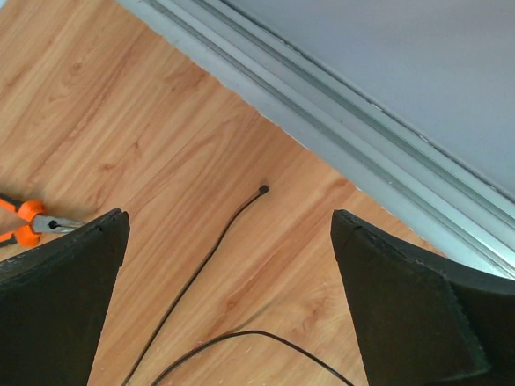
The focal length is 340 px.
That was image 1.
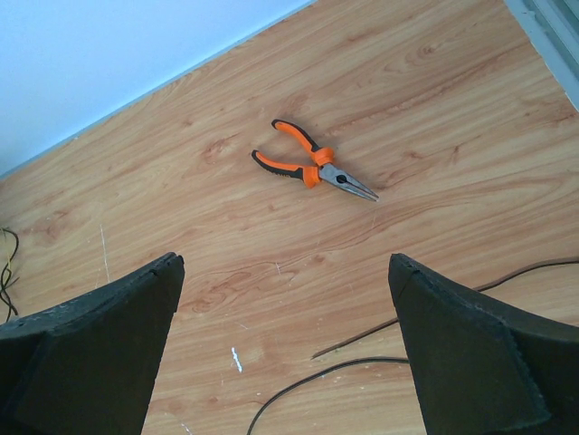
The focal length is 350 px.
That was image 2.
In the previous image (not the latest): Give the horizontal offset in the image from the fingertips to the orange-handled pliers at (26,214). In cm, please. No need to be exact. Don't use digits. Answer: Left: twenty centimetres.
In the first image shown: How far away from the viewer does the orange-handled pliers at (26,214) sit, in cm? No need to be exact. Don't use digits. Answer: Thirty-four centimetres.
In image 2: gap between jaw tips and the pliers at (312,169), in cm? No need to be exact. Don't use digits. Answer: Twenty-three centimetres.
